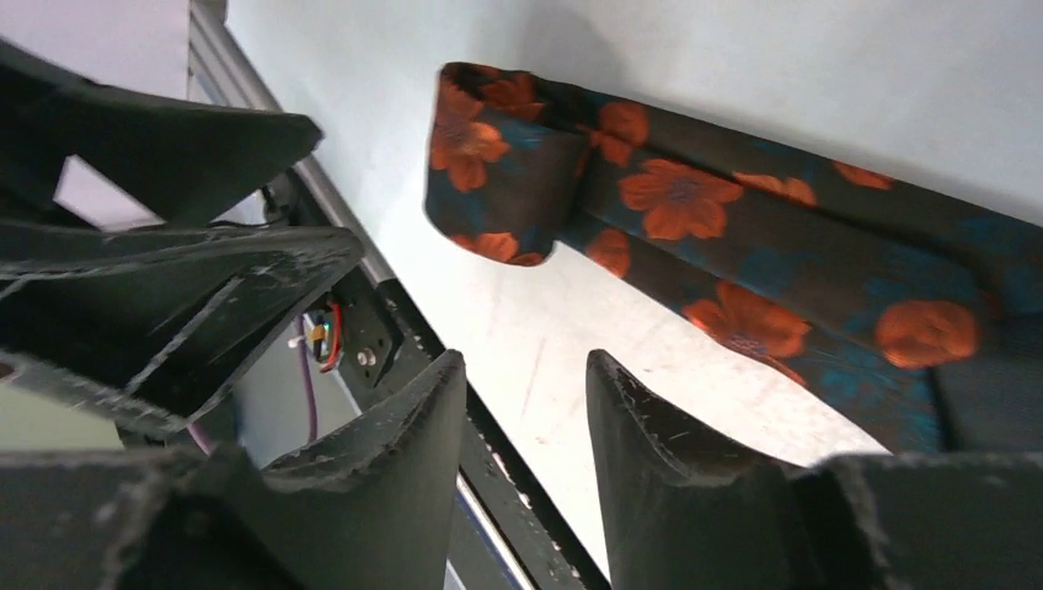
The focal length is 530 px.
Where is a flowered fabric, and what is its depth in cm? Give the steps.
Location: (849, 275)
Edge pixels: (431, 160), (989, 346)
Size in pixels = √((989 - 431)² + (346 - 160)²) = 588 px
Physical size ≈ 19.4 cm
Depth = focal length · physical size / size in pixels = 530 · 19.4 / 588 = 17.5 cm
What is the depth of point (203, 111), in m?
0.209
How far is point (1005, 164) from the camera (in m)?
0.140
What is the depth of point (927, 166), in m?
0.151
